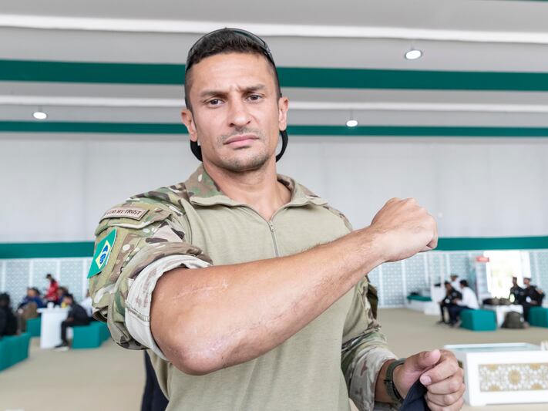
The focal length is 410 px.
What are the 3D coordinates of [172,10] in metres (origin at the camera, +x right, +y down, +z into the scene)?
(-1.47, -2.81, 5.93)

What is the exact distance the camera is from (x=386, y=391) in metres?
1.10

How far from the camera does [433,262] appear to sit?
1410 cm

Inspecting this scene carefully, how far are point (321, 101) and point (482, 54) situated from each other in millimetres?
3503

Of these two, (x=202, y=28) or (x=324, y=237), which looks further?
(x=202, y=28)

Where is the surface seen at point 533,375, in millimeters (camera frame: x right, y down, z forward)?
(2694, 1767, 4295)

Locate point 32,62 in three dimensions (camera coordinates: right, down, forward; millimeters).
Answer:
(-4187, -2475, 7129)

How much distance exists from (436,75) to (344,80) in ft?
6.07

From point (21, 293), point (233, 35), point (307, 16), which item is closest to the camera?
point (233, 35)

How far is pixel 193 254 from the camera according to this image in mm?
734

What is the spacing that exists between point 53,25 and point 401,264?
11888mm

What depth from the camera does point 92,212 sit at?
1264 centimetres

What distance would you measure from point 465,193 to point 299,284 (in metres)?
15.2

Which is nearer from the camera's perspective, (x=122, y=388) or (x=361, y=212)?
(x=122, y=388)

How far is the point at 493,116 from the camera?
11.7 meters

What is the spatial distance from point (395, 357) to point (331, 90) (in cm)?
848

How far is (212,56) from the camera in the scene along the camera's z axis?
3.55 ft

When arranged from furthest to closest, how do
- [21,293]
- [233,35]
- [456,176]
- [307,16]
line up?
[456,176]
[21,293]
[307,16]
[233,35]

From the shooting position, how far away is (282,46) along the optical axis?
6.93 metres

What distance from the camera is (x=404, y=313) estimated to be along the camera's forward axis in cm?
1227

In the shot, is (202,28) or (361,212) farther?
(361,212)

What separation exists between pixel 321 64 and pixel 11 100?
23.6 feet

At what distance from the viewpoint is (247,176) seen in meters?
1.17
